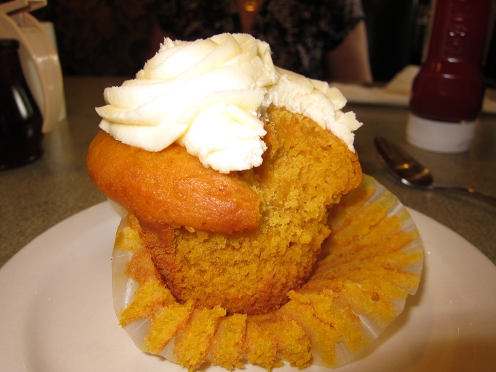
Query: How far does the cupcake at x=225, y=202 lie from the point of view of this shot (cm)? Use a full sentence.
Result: In this image, the depth of the cupcake at x=225, y=202 is roughly 18.6 centimetres.
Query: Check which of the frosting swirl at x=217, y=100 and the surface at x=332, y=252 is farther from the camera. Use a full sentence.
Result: Looking at the frosting swirl at x=217, y=100 and the surface at x=332, y=252, the one further back is the surface at x=332, y=252.
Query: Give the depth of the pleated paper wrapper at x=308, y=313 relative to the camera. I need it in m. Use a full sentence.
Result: Looking through the camera, the pleated paper wrapper at x=308, y=313 is about 0.197 metres away.
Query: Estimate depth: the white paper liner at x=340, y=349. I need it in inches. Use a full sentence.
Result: The estimated depth of the white paper liner at x=340, y=349 from the camera is 7.5 inches.
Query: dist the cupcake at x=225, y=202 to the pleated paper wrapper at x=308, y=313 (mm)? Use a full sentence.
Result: distance from the cupcake at x=225, y=202 to the pleated paper wrapper at x=308, y=313 is roughly 46 millimetres
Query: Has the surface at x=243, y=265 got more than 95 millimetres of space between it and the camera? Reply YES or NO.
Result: YES
